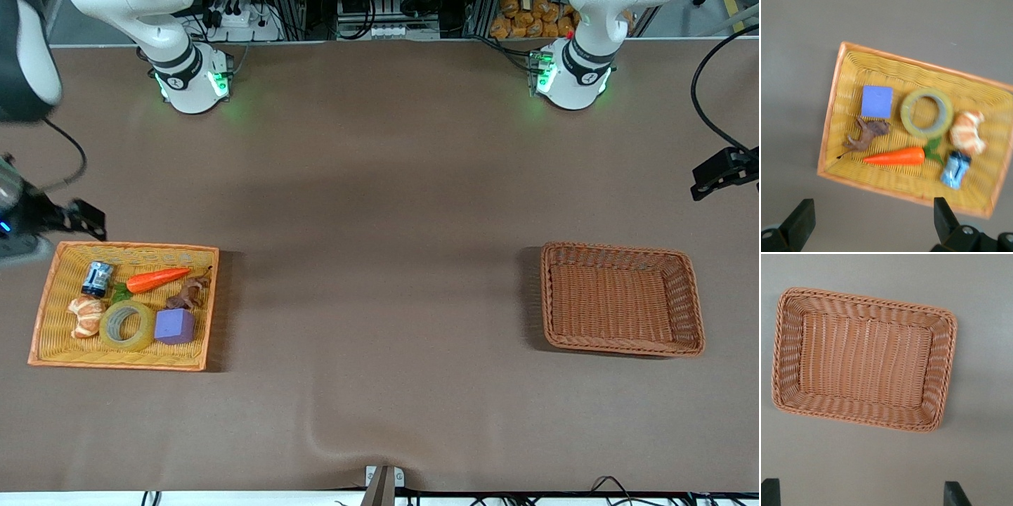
Please estimate how far the brown basket at column 864, row 298 lies ahead of the gripper tips along its pointing axis.
Answer:
About 14.9 in
In the tool frame, what's the up-or-down component of the offset to the brown basket at column 864, row 298 from the tool axis?
Answer:
Up by 8.0 in
